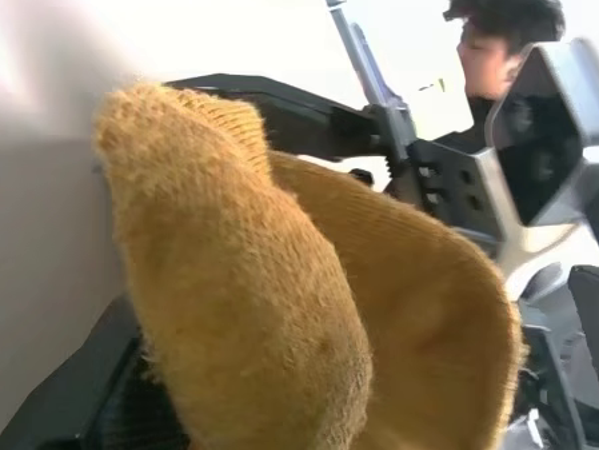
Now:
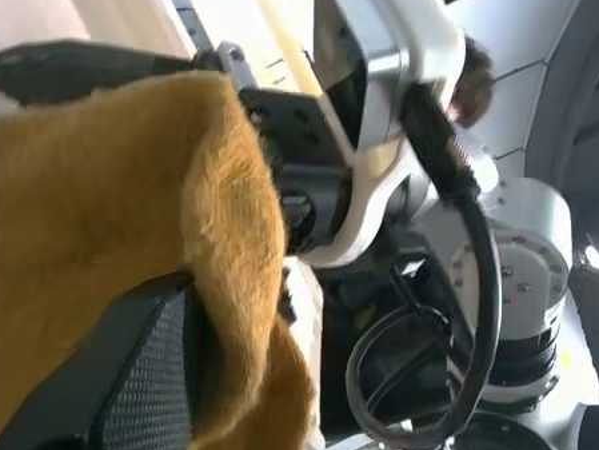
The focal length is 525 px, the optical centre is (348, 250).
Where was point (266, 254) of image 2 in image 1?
moved
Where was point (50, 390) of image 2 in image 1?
on the gripper
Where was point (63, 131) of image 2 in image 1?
moved
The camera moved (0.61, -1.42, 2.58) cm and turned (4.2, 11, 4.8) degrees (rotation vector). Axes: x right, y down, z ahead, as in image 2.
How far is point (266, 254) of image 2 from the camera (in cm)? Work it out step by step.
Same point in image 1: it moved, so can't triangulate
Depth ≈ 9.1 cm
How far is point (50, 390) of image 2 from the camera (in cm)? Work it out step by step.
Same point in image 1: it moves with the camera, so can't triangulate
Depth ≈ 6.2 cm
